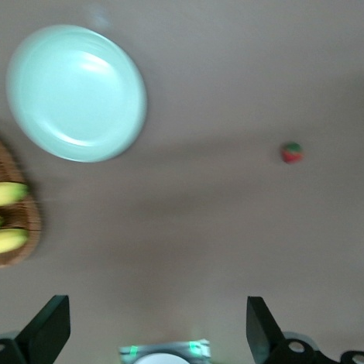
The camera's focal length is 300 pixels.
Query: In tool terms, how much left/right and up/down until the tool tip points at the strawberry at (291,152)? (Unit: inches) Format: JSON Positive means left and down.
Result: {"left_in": -7.9, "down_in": -3.7}
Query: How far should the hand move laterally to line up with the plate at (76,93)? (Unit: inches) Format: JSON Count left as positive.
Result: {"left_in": 6.0}
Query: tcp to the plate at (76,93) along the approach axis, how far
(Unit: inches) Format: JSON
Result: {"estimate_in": 12.9}
